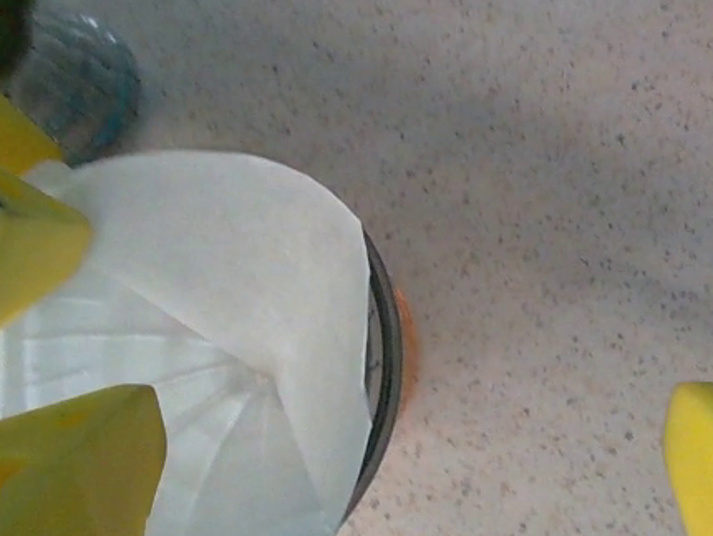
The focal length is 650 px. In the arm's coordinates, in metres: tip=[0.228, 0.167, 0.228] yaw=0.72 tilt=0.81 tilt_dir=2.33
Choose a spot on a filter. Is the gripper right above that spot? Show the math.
Filter: pixel (219, 271)
Where the gripper would land: (430, 412)
Offset right in the image ≈ -0.052 m
Offset up in the image ≈ 0.035 m
Image right, in the arm's axes = (cos(yaw), sin(yaw)) = (cos(0.72), sin(0.72)) = (0.752, 0.659)
Image up, in the arm's axes = (-sin(yaw), cos(yaw)) = (-0.659, 0.752)
Move = offset right × image right + offset up × image up = -0.052 × (0.752, 0.659) + 0.035 × (-0.659, 0.752) = (-0.062, -0.008) m
New position = tip + move = (0.228, 0.167) + (-0.062, -0.008) = (0.166, 0.159) m
Distance to move = √((-0.062)² + (-0.008)²) = 0.063 m
Lined up (within 0.02 m)? 0.063 ≥ 0.02, so no
